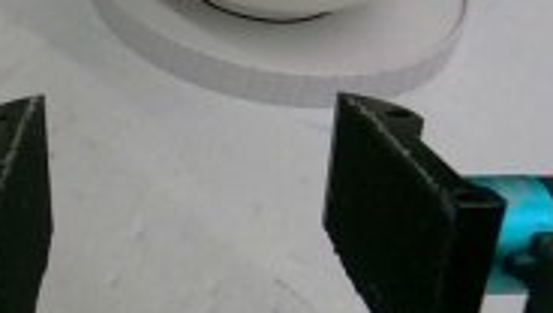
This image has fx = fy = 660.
the surface at (278, 58) ↔ the surface at (347, 200) distance (centimetres) ... 13.6
the surface at (82, 257) ↔ the surface at (103, 218) distance (centimetres) ... 1.6
the surface at (238, 191) ↔ the surface at (290, 242) distance (centimetres) ... 2.4
distance camera to the surface at (103, 218) (centimetres) ... 19.4
front-most of the surface at (278, 58), the surface at (238, 191) ... surface at (238, 191)
additional distance the surface at (190, 94) beyond the surface at (347, 200) (centimetres) ... 12.3
the surface at (82, 257) distance from viewpoint (centimetres) ... 18.3
